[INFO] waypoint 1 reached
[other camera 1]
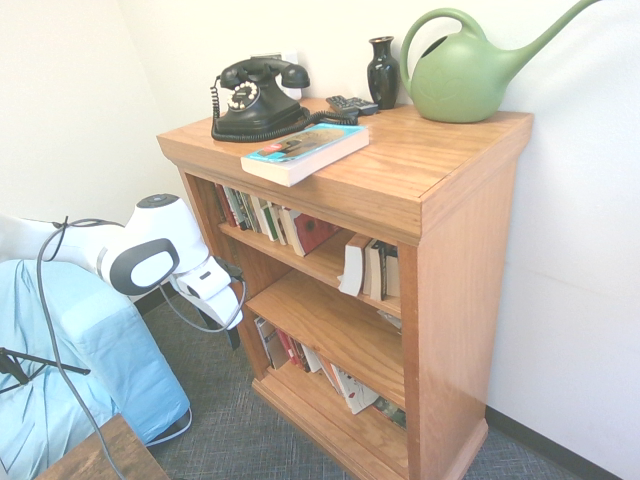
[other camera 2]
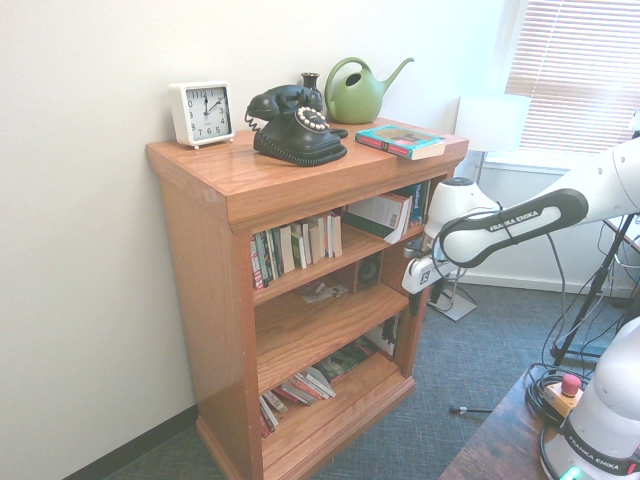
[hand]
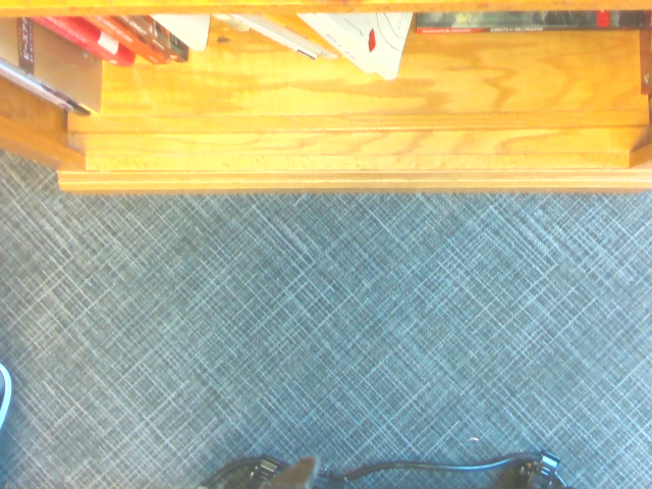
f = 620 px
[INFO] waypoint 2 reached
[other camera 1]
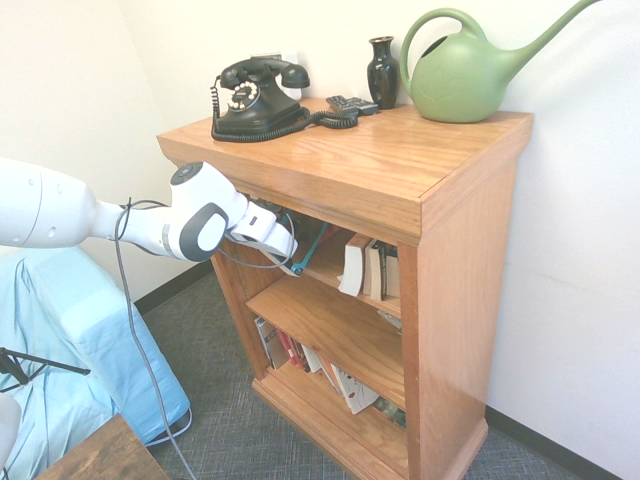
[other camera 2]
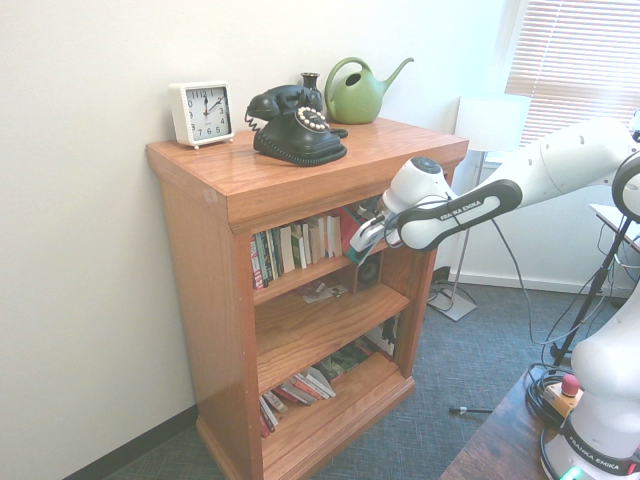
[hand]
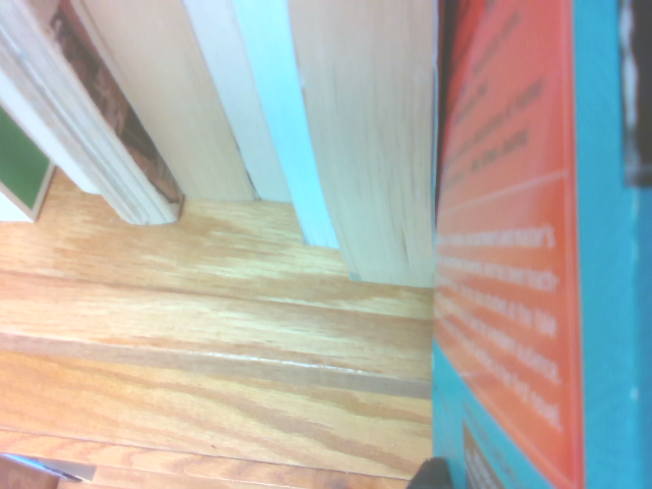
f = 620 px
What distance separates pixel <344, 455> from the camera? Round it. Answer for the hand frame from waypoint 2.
48 cm

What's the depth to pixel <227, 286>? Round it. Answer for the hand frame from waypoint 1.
95 cm

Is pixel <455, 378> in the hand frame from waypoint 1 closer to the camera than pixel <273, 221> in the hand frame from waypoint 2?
No

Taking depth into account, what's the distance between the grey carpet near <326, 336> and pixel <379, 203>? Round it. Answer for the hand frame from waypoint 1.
22 cm

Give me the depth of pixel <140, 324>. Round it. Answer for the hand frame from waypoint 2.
18 cm

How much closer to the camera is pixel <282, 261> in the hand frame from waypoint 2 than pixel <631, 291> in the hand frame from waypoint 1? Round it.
73 cm

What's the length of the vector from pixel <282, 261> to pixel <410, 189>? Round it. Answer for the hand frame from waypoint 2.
6 cm

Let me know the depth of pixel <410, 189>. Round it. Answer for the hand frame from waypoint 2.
15 cm

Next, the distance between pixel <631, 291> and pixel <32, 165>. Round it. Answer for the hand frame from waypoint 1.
93 cm

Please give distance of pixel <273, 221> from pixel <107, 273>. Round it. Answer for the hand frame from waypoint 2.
5 cm

